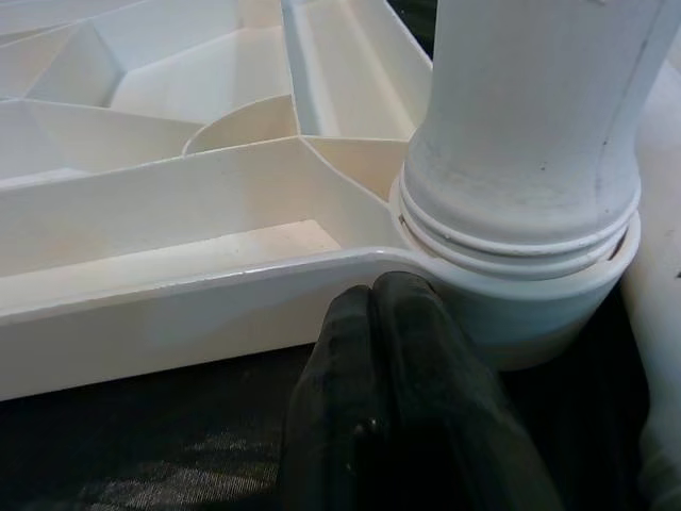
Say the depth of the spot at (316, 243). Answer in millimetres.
Maybe 137 mm.
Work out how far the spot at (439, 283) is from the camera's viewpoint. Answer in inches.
It's roughly 3.3 in from the lens.
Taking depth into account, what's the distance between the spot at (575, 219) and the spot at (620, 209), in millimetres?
Approximately 11 mm.
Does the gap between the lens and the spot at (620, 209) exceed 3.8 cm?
yes
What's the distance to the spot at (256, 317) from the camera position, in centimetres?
It's 9.5 cm away.
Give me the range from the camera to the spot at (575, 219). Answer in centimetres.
About 7.5 cm from the camera.
